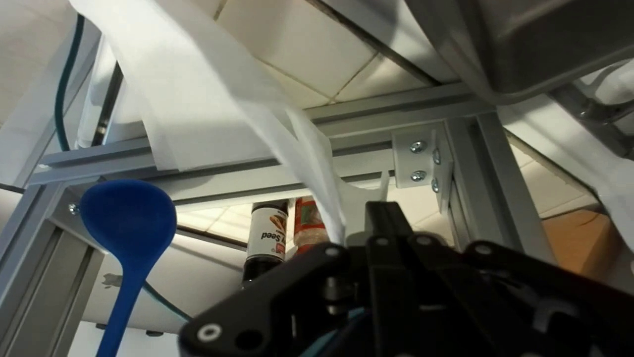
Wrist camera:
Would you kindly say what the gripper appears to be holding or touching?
A thin white sheet, like paper or cloth
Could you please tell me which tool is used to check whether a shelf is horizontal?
A spirit level
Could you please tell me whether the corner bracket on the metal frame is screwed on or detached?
Screwed on
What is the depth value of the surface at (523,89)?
~22.5 centimeters
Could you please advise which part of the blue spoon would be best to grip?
Its long handle
